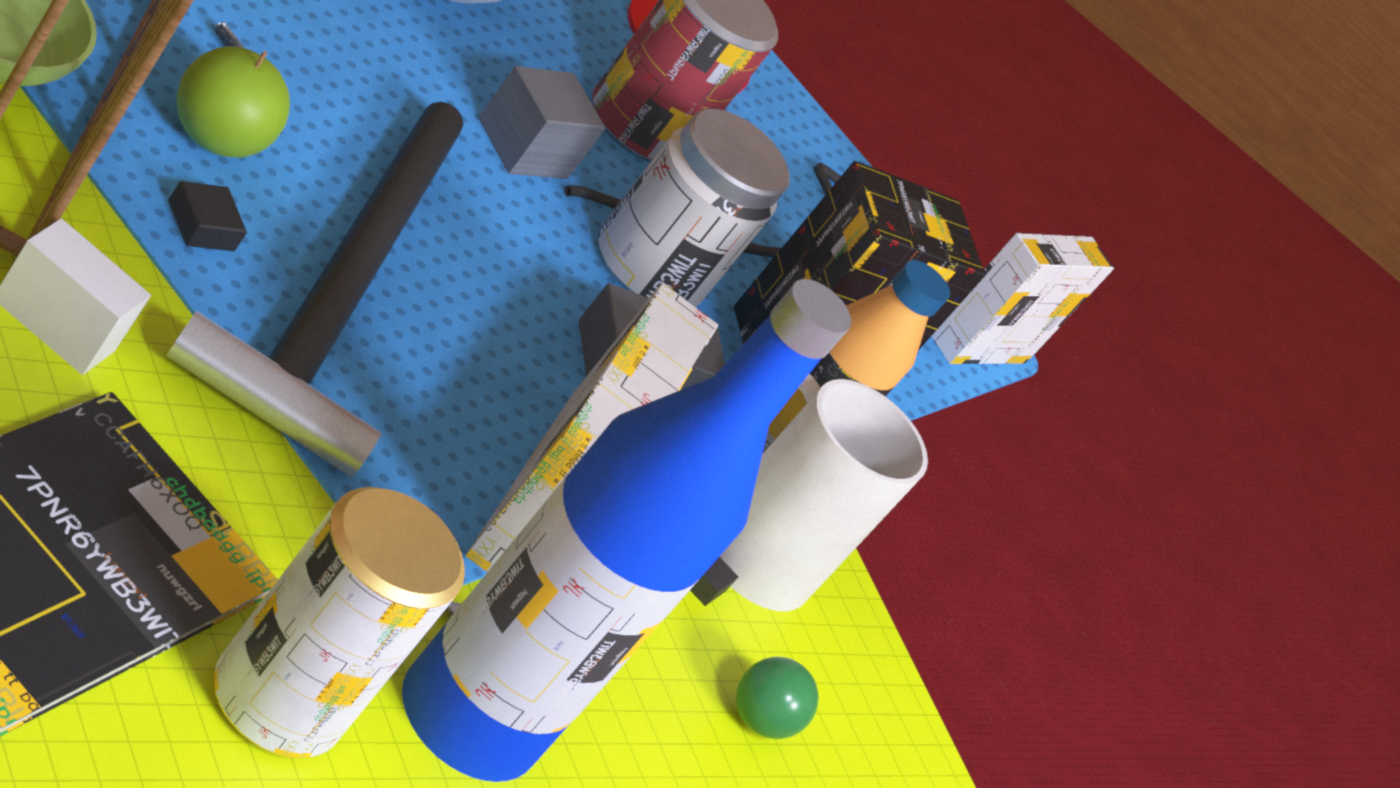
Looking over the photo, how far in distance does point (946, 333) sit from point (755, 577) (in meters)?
0.346

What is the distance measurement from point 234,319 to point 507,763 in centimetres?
28.8

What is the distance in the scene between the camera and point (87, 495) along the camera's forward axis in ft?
4.277

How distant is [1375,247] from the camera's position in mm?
4017

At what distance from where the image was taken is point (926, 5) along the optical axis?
3764mm

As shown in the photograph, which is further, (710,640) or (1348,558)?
(1348,558)

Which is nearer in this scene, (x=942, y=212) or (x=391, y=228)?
(x=391, y=228)

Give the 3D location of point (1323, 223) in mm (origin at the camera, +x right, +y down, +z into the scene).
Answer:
(885, -242, 4014)

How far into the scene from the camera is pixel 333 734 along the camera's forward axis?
1.273 m

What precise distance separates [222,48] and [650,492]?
441 millimetres

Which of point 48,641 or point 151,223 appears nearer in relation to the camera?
point 48,641

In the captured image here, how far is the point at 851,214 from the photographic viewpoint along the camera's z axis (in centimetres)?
164.2

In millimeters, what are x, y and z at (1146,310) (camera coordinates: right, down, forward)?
(558, -104, 3535)

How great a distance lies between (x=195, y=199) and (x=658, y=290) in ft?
0.815

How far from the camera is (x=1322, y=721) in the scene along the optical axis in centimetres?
312.0

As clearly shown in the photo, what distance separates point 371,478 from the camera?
4.705 feet

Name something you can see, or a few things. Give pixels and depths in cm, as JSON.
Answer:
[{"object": "ball", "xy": [777, 697], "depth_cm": 144.7}, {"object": "block", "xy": [207, 216], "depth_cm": 147.3}]

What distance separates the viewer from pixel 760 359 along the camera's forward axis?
1.204 meters
